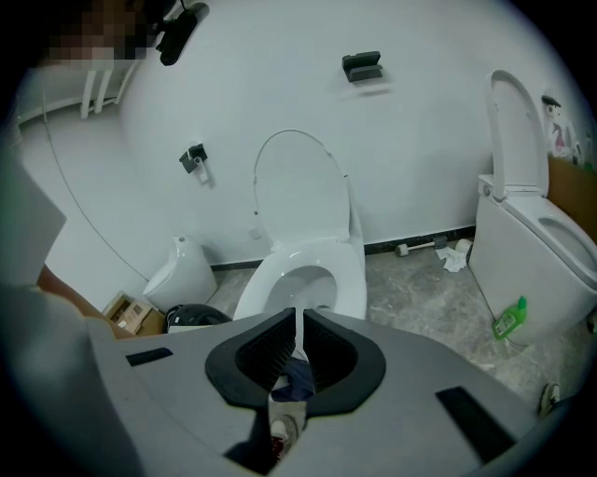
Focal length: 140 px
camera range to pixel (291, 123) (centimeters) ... 59.5
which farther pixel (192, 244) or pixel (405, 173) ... pixel (192, 244)
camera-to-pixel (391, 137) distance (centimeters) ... 52.7
